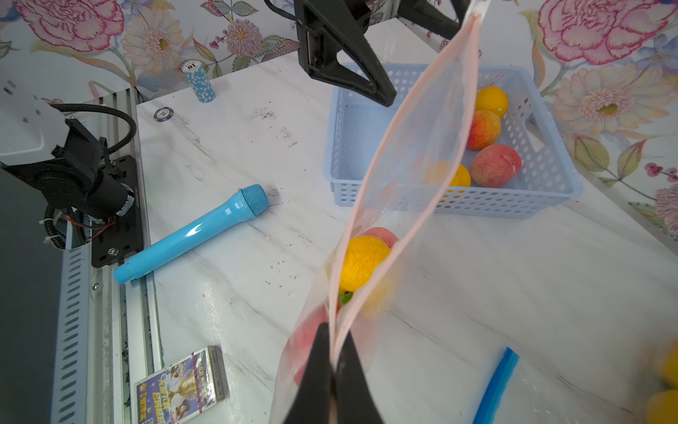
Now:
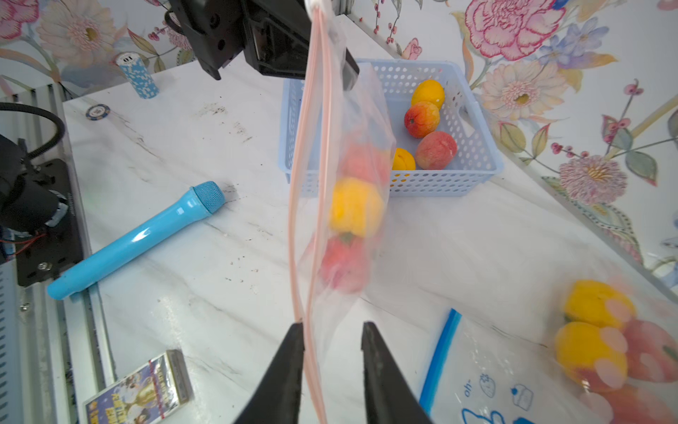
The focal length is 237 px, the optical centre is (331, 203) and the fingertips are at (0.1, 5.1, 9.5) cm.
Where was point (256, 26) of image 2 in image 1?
[311, 33]
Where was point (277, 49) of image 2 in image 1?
[327, 56]
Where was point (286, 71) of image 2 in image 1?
[332, 78]
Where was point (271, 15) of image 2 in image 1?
[325, 25]
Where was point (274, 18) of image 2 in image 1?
[327, 28]
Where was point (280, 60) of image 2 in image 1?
[329, 67]
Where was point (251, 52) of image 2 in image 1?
[304, 56]
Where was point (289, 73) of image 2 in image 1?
[335, 80]
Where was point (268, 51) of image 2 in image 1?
[320, 57]
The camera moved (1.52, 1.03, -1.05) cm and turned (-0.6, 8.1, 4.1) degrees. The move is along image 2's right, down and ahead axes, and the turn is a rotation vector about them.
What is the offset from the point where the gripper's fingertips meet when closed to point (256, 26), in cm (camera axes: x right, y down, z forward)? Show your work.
Match in image 1: (311, 33)
Lens distortion: small, but non-square pixels can throw off triangulation
Depth ≈ 15.1 cm
Right of the camera ≈ -4.8 cm
Down from the camera ≈ -10.5 cm
From the fingertips = (right, down, depth) − fingertips = (-4.8, -10.5, 15.1) − (0.1, 5.1, 9.5) = (-4.9, -15.6, 5.6) cm
Between the fingers? no
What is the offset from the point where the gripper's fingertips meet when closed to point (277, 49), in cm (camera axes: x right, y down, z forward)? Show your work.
Match in image 1: (327, 56)
Lens distortion: small
Without the rotation = (327, 56) rotated by (0.6, -8.1, -4.1) degrees = (282, 52)
Parallax in x = 282 − 277 = 5 px, too small to triangulate
Depth ≈ 16.9 cm
Right of the camera ≈ -3.8 cm
Down from the camera ≈ -10.2 cm
From the fingertips = (right, down, depth) − fingertips = (-3.8, -10.2, 16.9) − (0.1, 5.1, 9.5) = (-3.9, -15.3, 7.4) cm
Between the fingers? no
